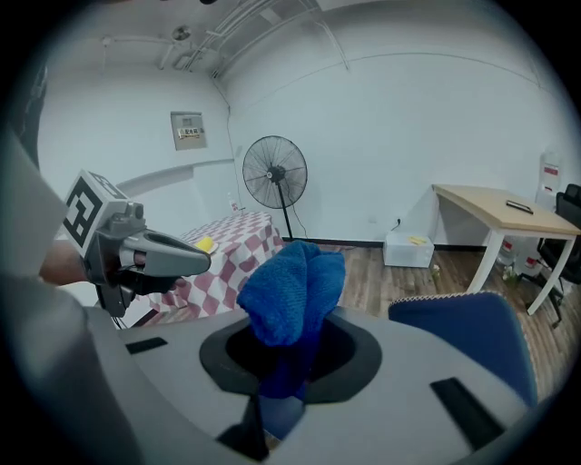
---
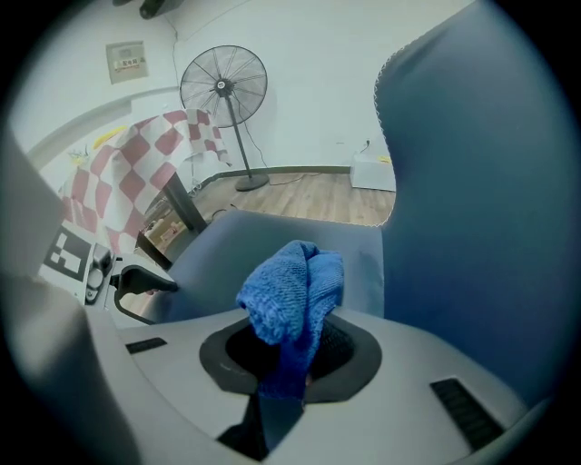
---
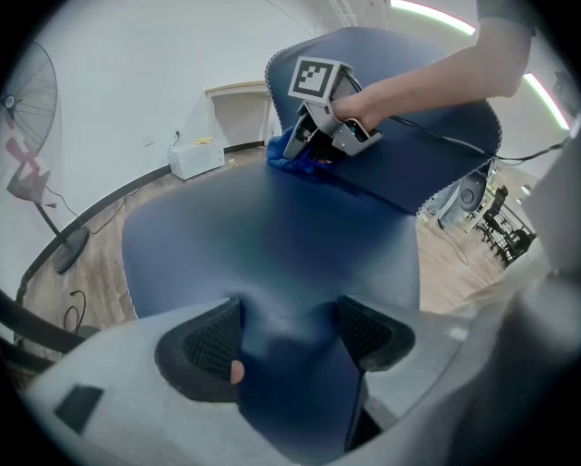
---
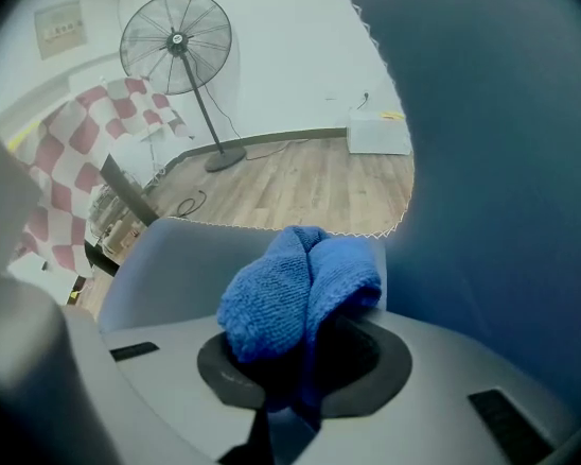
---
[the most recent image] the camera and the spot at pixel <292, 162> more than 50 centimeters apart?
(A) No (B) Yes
(B)
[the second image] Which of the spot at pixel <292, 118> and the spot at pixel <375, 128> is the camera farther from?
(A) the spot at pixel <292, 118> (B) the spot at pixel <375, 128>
(A)
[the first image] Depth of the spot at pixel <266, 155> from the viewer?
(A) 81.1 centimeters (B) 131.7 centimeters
(B)
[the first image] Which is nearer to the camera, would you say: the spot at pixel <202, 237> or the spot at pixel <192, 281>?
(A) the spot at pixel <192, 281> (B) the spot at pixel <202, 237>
(A)
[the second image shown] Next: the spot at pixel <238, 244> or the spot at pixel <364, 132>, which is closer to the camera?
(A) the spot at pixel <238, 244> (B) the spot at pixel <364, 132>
(A)
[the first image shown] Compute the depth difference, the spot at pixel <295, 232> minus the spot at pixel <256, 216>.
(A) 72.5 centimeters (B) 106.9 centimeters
(B)
